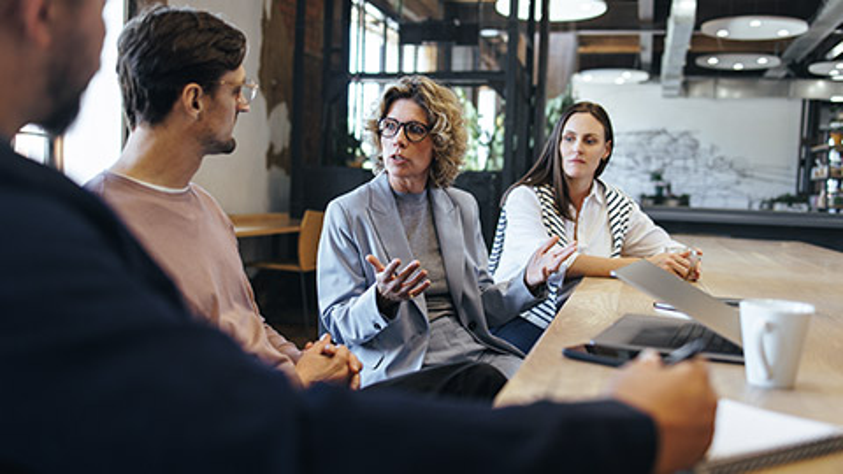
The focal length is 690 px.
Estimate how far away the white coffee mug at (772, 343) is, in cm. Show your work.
Edges: (776, 299), (776, 389)
True size parallel to the image plane ≈ 11.0 cm
Size in the image = 389 − 299 = 90 px
Depth = focal length × true size / size in the image = 690 × 11.0 / 90 = 84.3 cm
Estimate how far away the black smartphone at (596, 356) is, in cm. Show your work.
Edges: (563, 348), (630, 360)
True size parallel to the image plane ≈ 9.7 cm
Size in the image = √((630 − 563)² + (360 − 348)²) = 68 px
Depth = focal length × true size / size in the image = 690 × 9.7 / 68 = 98.4 cm
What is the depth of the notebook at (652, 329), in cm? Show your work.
Edges: (592, 340), (743, 358)
True size parallel to the image plane ≈ 23.7 cm
Size in the image = √((743 − 592)² + (358 − 340)²) = 152 px
Depth = focal length × true size / size in the image = 690 × 23.7 / 152 = 107.6 cm
